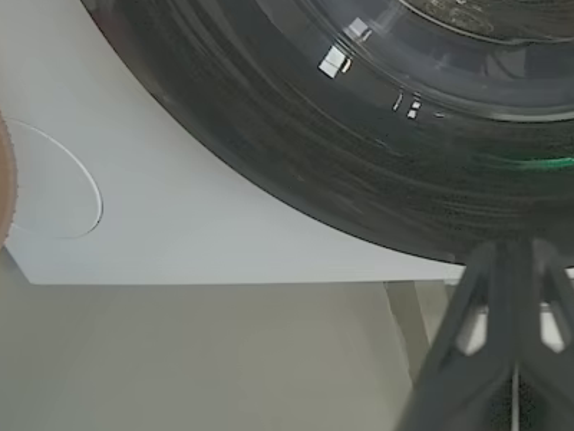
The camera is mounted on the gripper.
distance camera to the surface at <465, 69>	17.9 in
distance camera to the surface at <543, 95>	17.3 in
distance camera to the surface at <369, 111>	18.1 in
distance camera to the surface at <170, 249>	22.5 in
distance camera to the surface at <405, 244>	18.1 in
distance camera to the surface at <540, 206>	16.9 in
